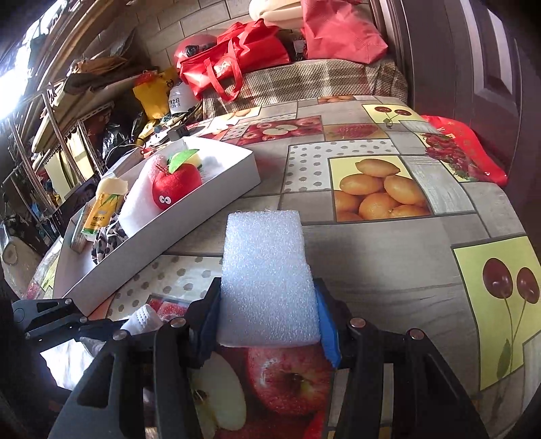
If the black-and-white patterned cloth seen at (110,236) were slid sideways to the farther side edge of the photo, which edge would it reach, left or right?
Right.
Suppose the image were accidentally flipped top-to-bottom. On which side of centre would the black-and-white patterned cloth seen at (110,236) then be, right or left?
Left.
